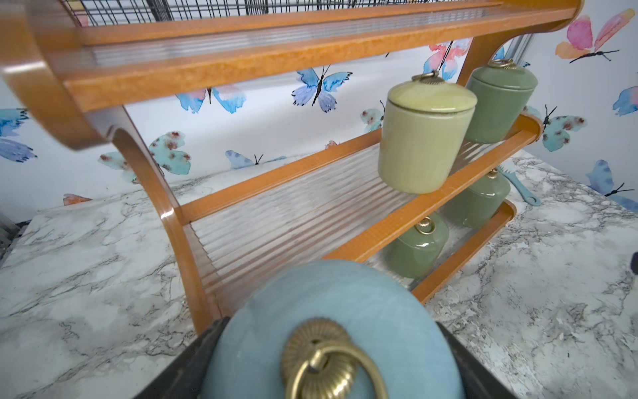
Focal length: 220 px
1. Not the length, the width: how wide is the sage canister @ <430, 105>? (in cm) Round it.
approximately 7 centimetres
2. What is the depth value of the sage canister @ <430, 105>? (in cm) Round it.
approximately 19 centimetres
